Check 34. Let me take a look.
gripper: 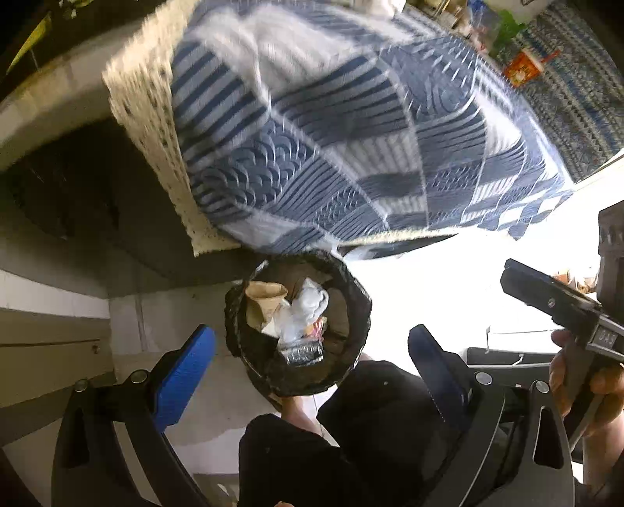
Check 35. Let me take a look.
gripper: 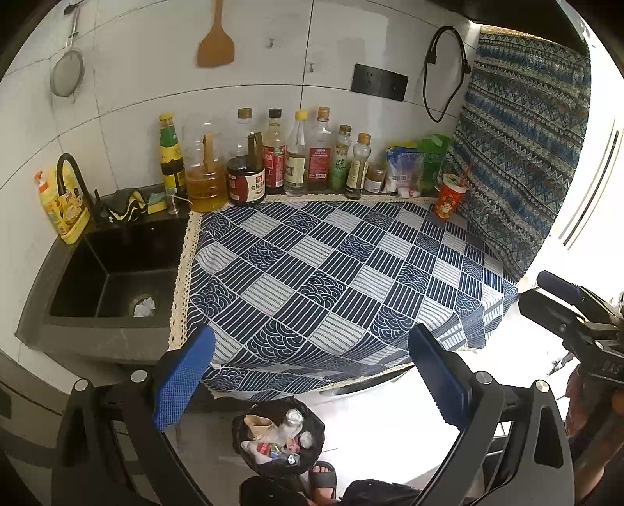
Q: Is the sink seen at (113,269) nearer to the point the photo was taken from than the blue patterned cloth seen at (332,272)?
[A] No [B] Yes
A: [A] No
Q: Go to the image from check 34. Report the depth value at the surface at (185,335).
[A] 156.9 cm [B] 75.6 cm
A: [B] 75.6 cm
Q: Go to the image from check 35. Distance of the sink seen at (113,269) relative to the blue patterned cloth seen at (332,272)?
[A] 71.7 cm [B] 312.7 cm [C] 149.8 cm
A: [A] 71.7 cm
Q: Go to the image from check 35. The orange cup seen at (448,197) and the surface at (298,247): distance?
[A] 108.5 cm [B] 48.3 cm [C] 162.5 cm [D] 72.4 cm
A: [B] 48.3 cm
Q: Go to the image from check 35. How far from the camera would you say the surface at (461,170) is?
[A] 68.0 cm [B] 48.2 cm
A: [A] 68.0 cm
